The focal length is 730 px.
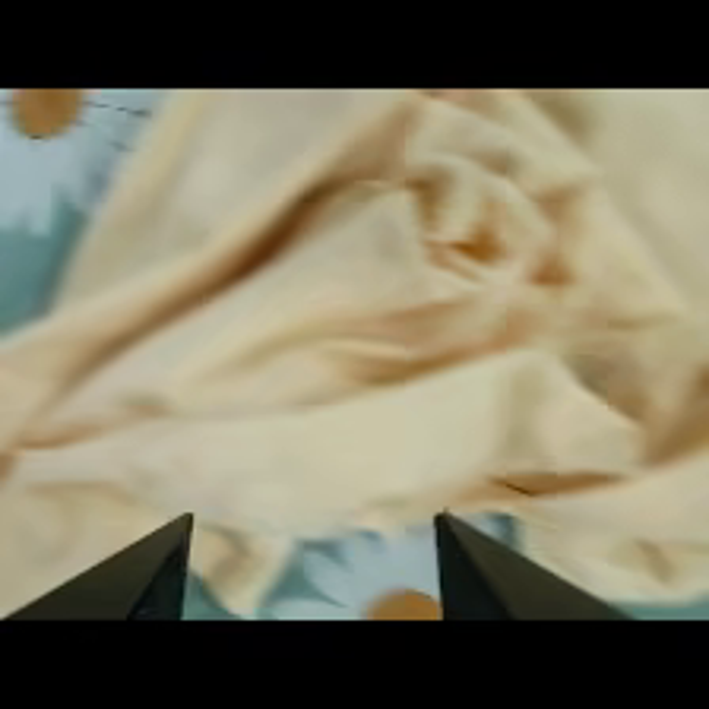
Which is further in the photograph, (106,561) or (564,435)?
(564,435)

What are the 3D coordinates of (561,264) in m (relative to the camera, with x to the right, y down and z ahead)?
(0.098, -0.050, 0.281)

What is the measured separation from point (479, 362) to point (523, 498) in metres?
0.058

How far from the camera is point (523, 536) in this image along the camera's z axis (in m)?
0.298

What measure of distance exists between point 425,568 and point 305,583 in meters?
0.055

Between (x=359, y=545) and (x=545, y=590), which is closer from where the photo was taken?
(x=545, y=590)

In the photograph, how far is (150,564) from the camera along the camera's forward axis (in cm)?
15.8

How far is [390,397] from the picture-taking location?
299 mm

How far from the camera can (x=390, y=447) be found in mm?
302

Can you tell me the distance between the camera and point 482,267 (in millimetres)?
282

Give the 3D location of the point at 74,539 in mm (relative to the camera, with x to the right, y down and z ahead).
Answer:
(-109, 68, 340)

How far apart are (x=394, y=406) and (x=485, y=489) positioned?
0.167 feet

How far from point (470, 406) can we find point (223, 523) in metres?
0.122

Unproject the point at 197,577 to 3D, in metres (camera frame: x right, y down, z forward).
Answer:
(-0.052, 0.086, 0.340)

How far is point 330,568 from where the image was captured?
0.325 m

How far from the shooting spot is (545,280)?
28.3cm

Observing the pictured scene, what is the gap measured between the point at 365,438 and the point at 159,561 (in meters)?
0.153

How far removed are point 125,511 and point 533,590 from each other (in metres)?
0.228

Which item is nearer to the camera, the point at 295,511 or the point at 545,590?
the point at 545,590

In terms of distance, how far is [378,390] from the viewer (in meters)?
0.299

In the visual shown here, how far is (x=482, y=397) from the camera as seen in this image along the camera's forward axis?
0.965 feet
